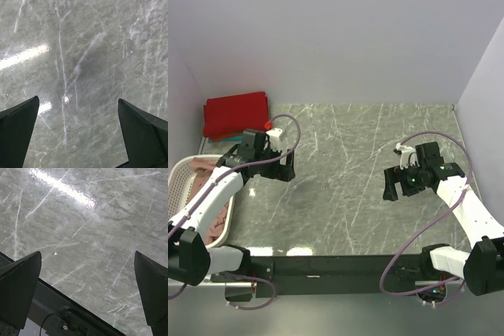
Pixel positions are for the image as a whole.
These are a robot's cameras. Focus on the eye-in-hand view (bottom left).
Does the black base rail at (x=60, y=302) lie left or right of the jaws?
left
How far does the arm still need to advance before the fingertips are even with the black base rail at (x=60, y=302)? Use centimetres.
approximately 2.4 cm
